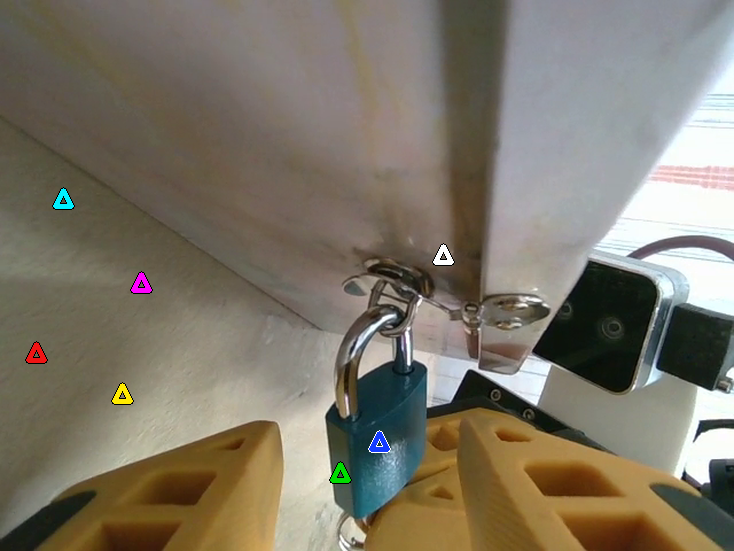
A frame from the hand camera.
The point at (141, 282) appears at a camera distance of 96 millimeters.
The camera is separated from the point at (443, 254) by 76 millimeters.
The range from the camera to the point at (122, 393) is 96 millimeters.
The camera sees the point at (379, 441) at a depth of 88 millimeters.
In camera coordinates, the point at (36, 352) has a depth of 76 millimeters.
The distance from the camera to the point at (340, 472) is 89 millimeters.
